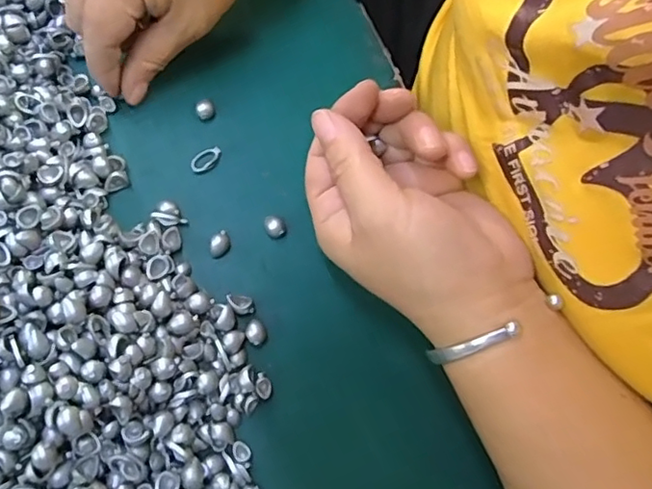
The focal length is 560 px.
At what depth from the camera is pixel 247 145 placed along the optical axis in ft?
0.957

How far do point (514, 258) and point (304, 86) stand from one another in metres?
0.142

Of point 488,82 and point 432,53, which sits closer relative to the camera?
point 488,82

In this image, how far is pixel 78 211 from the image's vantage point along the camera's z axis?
262 millimetres

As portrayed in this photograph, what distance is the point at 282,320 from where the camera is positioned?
27.2 centimetres

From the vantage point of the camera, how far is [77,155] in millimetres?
275

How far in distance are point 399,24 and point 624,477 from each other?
0.364 m

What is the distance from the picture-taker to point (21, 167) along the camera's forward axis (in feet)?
0.828

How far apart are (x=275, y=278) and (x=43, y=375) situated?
114 millimetres

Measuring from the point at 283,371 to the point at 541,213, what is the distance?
5.20 inches

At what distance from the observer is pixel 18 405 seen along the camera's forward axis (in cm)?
21.7

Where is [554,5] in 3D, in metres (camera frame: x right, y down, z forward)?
(0.083, -0.089, 0.217)

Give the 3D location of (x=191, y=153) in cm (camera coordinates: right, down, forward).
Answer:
(-7.2, -4.8, 28.8)

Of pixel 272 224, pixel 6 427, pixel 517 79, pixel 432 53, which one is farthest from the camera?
pixel 432 53

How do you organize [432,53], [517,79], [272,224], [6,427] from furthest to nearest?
[432,53], [272,224], [517,79], [6,427]

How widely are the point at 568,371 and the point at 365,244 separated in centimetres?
8.9

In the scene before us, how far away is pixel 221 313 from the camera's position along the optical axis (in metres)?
0.264

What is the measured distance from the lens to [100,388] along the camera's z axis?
231mm

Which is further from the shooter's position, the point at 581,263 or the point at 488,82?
the point at 488,82

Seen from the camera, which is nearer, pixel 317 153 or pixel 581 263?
pixel 581 263

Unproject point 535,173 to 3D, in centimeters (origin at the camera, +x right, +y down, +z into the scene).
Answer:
(8.5, -3.0, 24.4)

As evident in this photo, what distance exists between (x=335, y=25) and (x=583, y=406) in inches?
8.84

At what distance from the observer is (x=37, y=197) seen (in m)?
0.256
